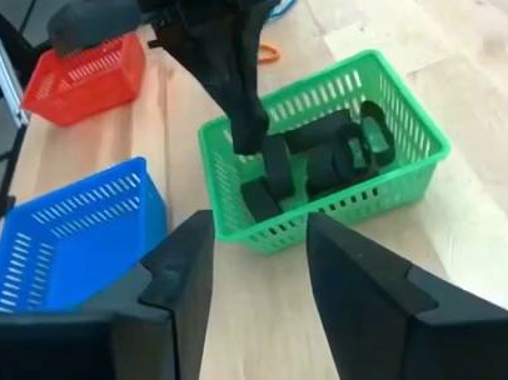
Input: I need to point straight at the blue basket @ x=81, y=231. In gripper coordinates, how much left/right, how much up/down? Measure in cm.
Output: Left by 15.1 centimetres, down by 15.2 centimetres
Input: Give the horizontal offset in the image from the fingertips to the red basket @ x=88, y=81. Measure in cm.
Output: Left by 17.0 centimetres
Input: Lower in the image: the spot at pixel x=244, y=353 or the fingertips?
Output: The spot at pixel x=244, y=353
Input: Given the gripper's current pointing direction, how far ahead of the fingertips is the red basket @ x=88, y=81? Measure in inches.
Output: About 14.8 inches
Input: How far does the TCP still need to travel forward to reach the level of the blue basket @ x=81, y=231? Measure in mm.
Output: About 250 millimetres
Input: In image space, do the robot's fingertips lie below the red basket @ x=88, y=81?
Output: Yes
